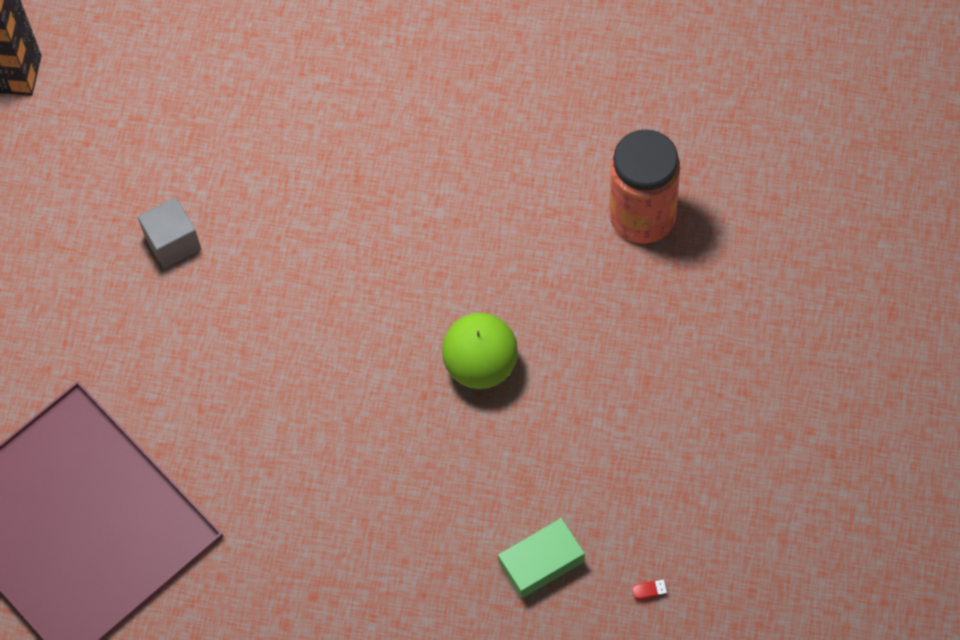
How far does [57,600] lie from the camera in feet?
7.986

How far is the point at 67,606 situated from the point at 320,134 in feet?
1.971

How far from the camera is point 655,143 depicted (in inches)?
98.04

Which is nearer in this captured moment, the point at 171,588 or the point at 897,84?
the point at 171,588

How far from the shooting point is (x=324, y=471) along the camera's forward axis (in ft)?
8.162

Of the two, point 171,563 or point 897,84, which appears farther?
point 897,84

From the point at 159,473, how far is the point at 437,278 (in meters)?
0.365

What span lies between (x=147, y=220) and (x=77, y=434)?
0.244 meters

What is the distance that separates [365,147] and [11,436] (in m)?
0.503

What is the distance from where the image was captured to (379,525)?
2.460 meters

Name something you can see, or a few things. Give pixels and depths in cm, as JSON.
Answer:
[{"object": "plug", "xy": [648, 590], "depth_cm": 241.0}, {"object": "jar", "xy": [644, 186], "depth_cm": 247.3}]

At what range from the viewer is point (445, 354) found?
8.148 feet

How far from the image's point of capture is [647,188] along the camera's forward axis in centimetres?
247.7

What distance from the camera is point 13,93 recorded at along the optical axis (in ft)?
8.848

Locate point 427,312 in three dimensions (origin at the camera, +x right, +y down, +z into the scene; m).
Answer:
(-0.056, -0.008, 2.563)

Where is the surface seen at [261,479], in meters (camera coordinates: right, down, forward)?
(-0.227, 0.166, 2.487)

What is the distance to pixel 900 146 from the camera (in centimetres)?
262.9
